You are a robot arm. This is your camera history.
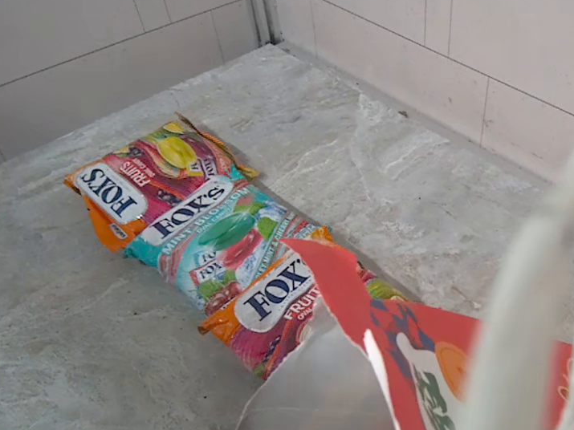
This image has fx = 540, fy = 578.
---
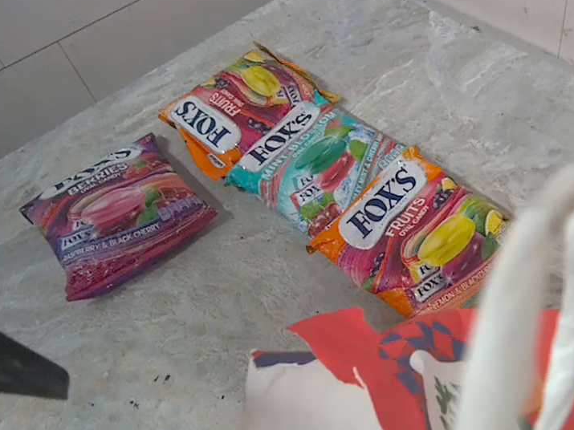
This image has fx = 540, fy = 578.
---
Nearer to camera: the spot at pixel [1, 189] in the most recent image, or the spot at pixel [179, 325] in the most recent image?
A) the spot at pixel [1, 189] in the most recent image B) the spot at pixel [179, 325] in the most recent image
B
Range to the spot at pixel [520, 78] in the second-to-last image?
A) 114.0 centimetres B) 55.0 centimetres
B
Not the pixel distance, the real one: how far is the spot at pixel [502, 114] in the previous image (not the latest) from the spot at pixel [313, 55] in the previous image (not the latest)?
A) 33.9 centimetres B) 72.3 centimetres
A
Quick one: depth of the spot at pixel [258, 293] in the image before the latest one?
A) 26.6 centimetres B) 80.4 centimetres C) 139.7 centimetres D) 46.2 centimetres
D
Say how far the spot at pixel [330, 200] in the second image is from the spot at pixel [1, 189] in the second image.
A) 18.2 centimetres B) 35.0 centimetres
B
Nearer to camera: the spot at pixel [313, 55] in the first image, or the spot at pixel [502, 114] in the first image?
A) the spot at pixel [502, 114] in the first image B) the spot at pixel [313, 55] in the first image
A
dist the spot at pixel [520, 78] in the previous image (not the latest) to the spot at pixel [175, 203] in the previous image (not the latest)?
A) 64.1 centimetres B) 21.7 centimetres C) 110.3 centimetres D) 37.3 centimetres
D
